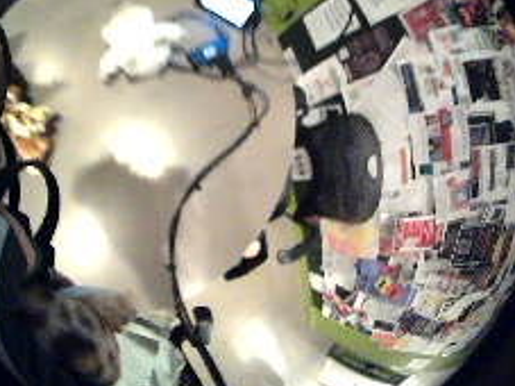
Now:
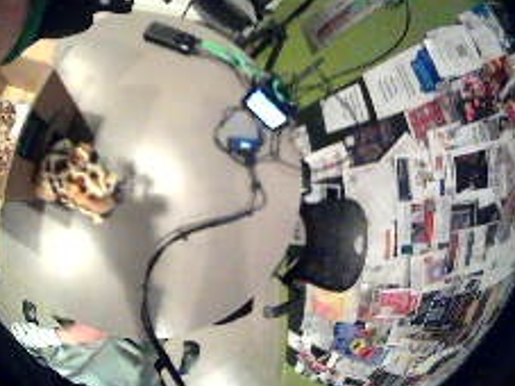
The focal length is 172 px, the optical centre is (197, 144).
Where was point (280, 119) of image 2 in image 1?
[246, 8]
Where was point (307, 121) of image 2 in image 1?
[292, 41]
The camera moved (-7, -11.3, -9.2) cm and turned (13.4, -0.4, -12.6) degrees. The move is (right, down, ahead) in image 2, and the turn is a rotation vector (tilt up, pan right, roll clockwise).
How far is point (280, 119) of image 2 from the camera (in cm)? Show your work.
Match in image 1: (246, 8)
Lens distortion: too large to triangulate
Estimated depth ≈ 42.5 cm
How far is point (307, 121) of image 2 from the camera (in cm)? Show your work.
Match in image 1: (292, 41)
Lens distortion: too large to triangulate
Estimated depth ≈ 107.5 cm
